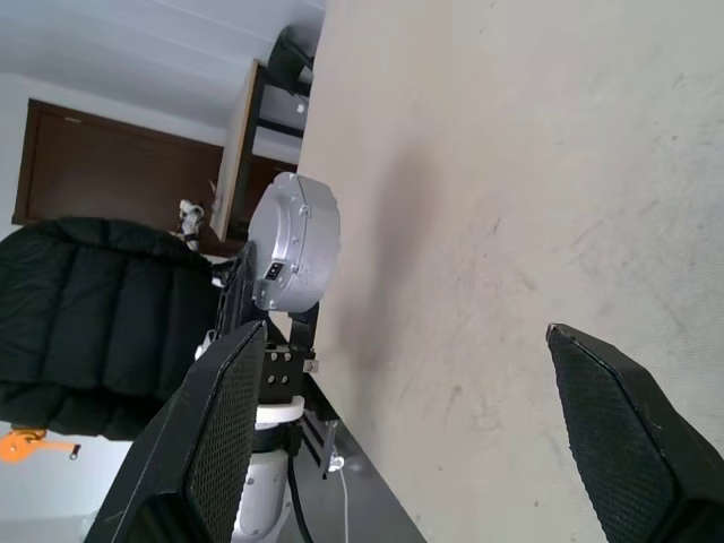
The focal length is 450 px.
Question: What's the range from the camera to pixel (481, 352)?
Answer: 21.9cm

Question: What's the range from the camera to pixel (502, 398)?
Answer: 20.1cm

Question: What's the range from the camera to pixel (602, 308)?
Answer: 16.5cm

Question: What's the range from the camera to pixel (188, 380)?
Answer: 7.7cm

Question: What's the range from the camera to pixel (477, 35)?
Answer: 26.1cm

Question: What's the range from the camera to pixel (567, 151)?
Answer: 18.8cm

